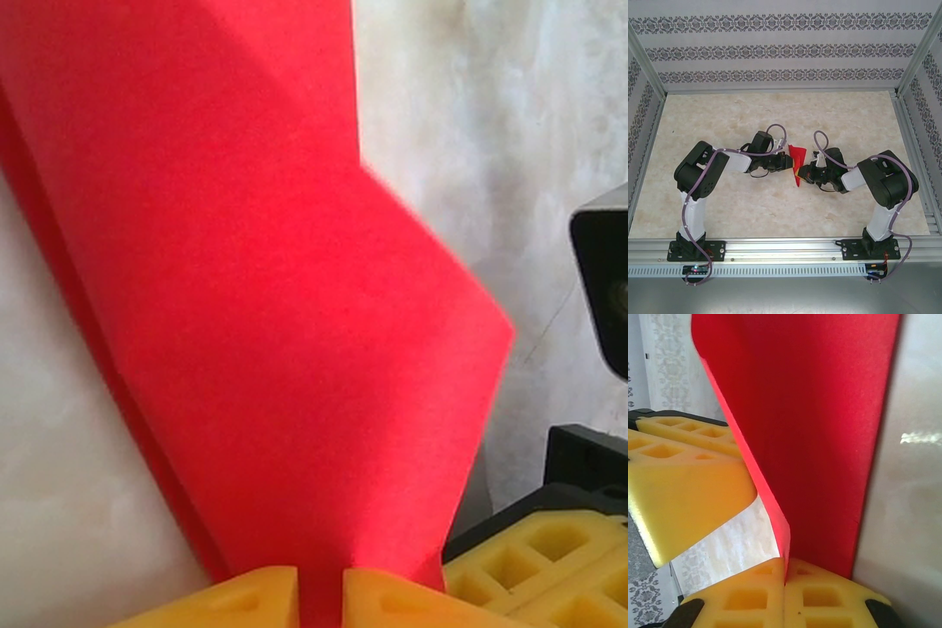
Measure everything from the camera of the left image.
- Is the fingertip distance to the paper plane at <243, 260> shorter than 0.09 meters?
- yes
